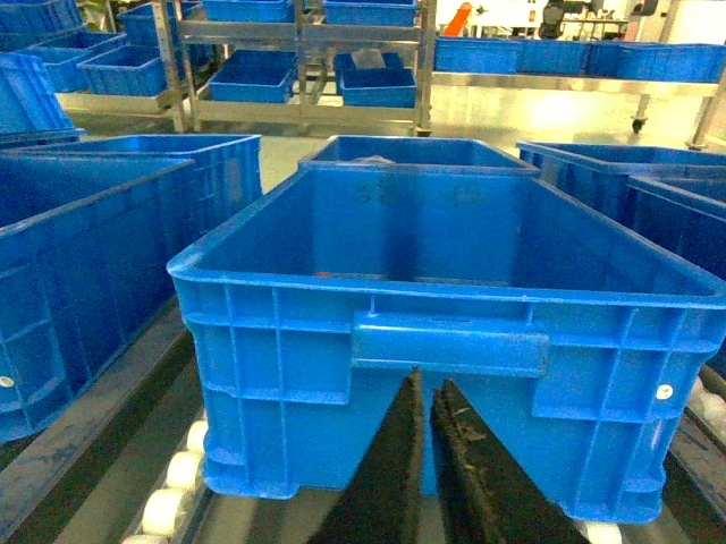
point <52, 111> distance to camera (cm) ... 99.4
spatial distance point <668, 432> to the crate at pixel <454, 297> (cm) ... 16.8
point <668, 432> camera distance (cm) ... 27.5
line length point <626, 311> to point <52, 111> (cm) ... 119.1
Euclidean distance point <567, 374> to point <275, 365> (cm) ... 16.6
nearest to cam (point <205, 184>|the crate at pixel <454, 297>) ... crate at pixel <454, 297>
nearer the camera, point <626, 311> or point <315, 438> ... point <626, 311>
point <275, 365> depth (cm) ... 26.3
